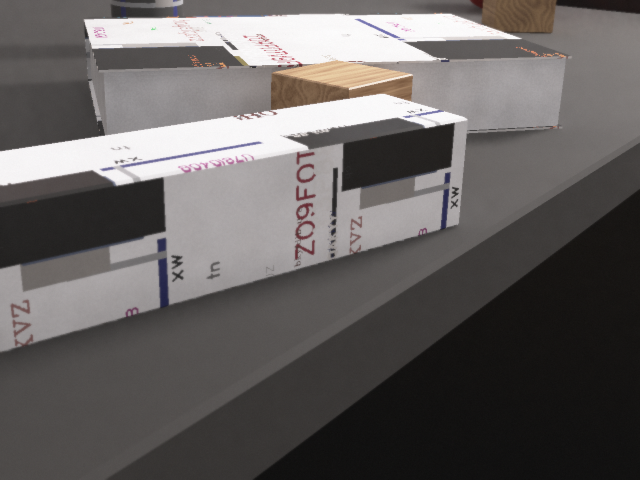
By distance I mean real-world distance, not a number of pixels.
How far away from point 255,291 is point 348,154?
4.9cm

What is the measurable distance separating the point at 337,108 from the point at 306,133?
34 mm

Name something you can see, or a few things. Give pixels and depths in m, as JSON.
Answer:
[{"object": "book", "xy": [247, 49], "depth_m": 0.411}]

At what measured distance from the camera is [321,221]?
0.264m

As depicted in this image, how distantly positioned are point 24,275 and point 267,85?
193 millimetres

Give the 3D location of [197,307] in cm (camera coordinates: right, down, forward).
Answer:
(-3.3, 1.8, 24.1)

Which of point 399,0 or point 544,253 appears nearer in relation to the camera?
point 544,253

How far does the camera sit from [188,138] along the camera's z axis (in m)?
0.257

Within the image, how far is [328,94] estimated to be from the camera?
0.326 m

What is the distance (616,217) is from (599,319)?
12.4cm

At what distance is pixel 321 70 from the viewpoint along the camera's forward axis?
1.142 feet

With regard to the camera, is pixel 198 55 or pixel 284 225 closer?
pixel 284 225

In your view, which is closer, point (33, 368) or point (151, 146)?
point (33, 368)

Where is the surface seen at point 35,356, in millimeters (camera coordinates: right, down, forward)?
(-68, 28, 214)

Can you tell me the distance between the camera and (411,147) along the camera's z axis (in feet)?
0.910

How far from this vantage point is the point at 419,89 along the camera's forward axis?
40.3 centimetres

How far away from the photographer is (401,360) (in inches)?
10.55

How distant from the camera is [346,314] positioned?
0.239 meters
